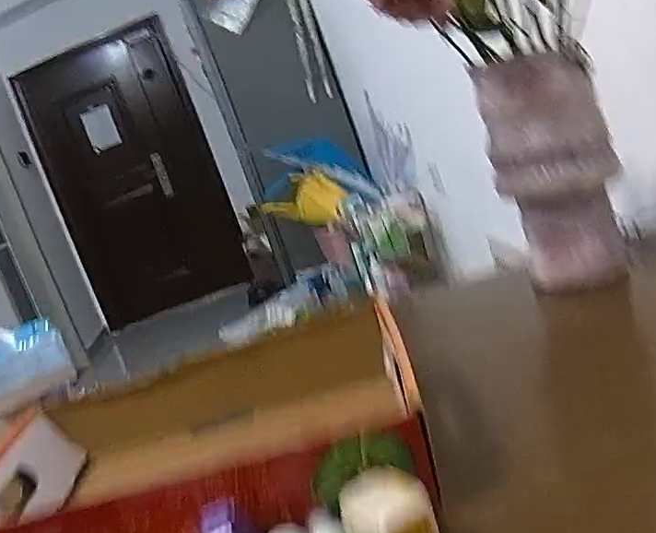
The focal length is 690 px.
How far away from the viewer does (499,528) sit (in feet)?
1.098

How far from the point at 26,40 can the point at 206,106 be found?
1.423 metres

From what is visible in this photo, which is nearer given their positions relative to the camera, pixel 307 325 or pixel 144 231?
pixel 307 325

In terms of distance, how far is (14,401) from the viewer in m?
0.622

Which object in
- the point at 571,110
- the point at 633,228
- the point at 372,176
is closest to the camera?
the point at 571,110

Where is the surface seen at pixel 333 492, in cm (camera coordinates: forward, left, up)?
(35.4, -0.4, -12.0)

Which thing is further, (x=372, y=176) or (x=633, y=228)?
(x=372, y=176)

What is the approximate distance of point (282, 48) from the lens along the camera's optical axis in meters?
3.082

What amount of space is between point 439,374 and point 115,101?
4597mm

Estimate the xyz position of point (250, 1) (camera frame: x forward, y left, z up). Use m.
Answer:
(3.031, 0.321, 1.254)

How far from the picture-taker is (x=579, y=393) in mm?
452

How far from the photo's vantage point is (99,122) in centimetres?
468.5

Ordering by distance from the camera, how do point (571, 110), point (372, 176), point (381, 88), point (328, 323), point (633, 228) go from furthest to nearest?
point (372, 176), point (381, 88), point (633, 228), point (571, 110), point (328, 323)

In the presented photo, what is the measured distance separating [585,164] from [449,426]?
0.317 metres

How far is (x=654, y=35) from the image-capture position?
70.7 centimetres

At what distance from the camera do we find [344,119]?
3167 millimetres

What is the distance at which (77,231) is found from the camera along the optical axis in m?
4.767

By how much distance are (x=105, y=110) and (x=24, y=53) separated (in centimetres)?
76.2

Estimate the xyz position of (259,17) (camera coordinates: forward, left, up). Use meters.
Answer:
(3.044, 0.282, 1.170)

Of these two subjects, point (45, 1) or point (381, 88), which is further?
point (45, 1)

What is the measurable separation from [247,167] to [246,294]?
1.662 meters

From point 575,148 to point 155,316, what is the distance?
180.16 inches

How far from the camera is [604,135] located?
638mm
